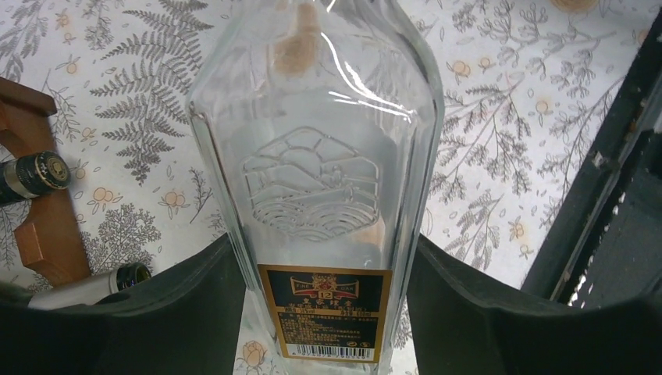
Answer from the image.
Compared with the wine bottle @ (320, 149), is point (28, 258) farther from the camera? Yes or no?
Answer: yes
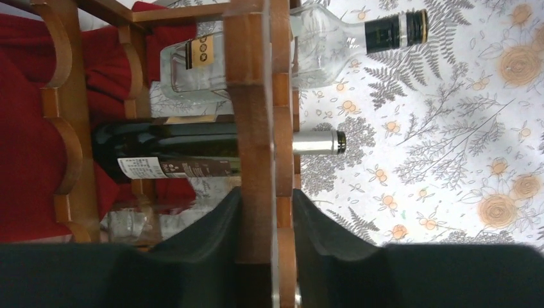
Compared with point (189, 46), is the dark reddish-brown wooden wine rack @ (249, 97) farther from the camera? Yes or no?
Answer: no
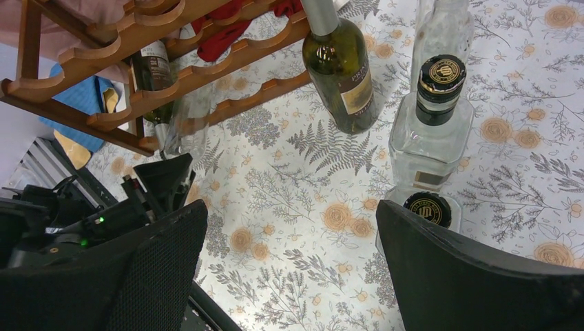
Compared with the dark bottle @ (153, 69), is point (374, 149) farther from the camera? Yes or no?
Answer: no
